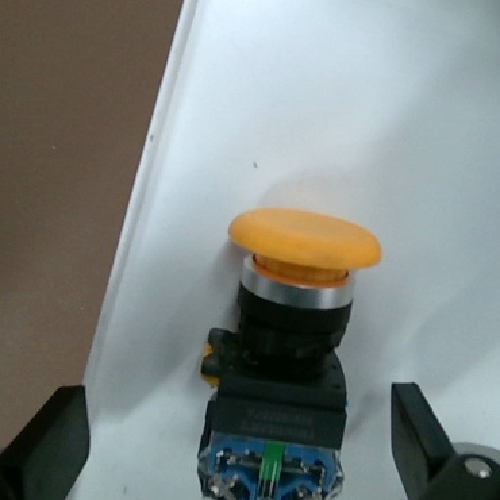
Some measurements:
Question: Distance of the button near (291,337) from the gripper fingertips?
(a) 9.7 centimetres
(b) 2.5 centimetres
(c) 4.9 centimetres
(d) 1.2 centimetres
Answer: (c)

